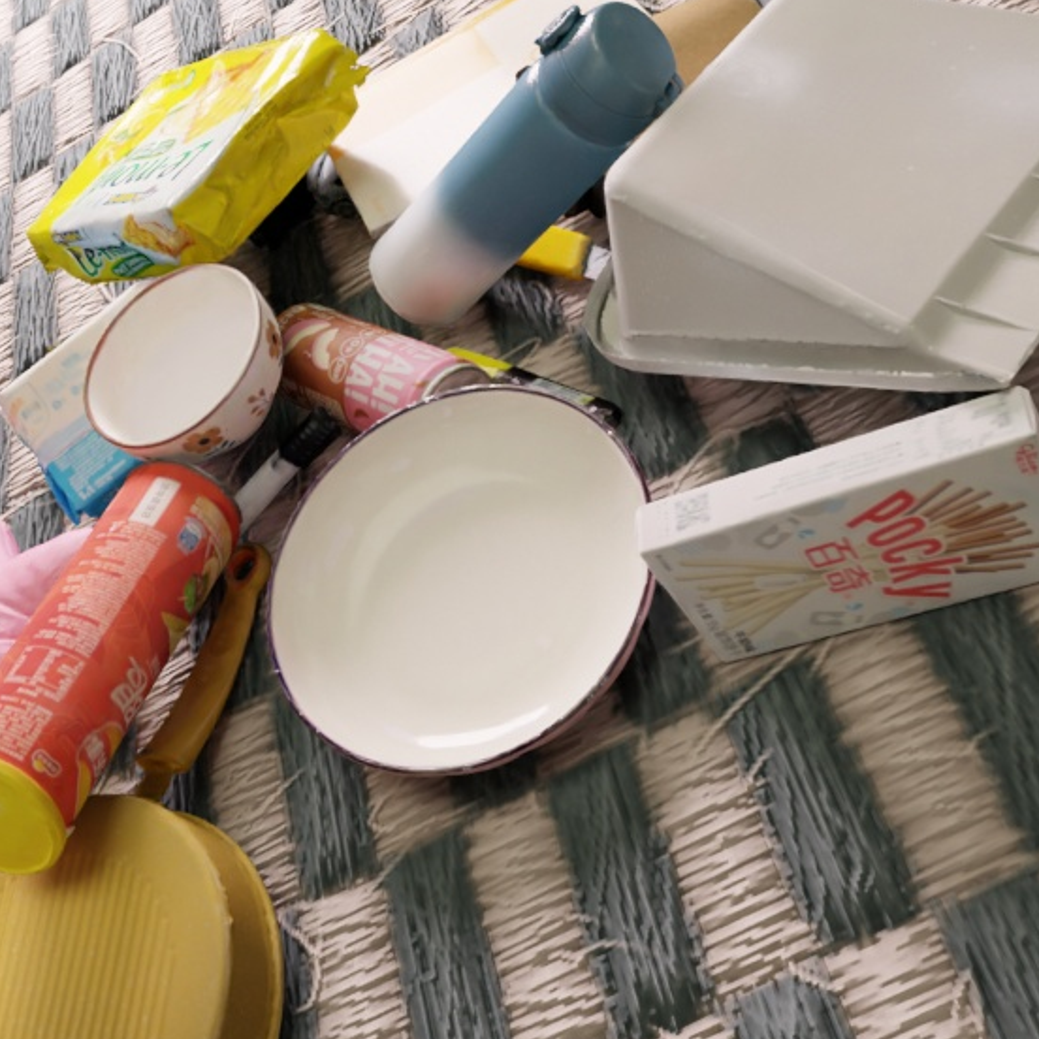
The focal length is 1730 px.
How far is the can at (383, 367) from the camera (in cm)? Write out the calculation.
Edge pixels: (285, 310), (485, 382)
Real span across the line of sight: about 11.4 cm
Apparent span = sqrt((485 - 285)^2 + (382 - 310)^2) = 213 px
Distance = focal length * real span / apparent span = 1730 * 11.4 / 213 = 92.6 cm
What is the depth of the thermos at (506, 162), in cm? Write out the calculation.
Edge pixels: (652, 18), (391, 310)
Real span across the line of sight: about 19.9 cm
Apparent span = sqrt((652 - 391)^2 + (310 - 18)^2) = 392 px
Distance = focal length * real span / apparent span = 1730 * 19.9 / 392 = 87.8 cm
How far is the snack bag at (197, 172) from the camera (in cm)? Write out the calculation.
Edge pixels: (78, 279), (328, 32)
Real span across the line of sight: about 21.7 cm
Apparent span = sqrt((328 - 78)^2 + (279 - 32)^2) = 351 px
Distance = focal length * real span / apparent span = 1730 * 21.7 / 351 = 107.0 cm
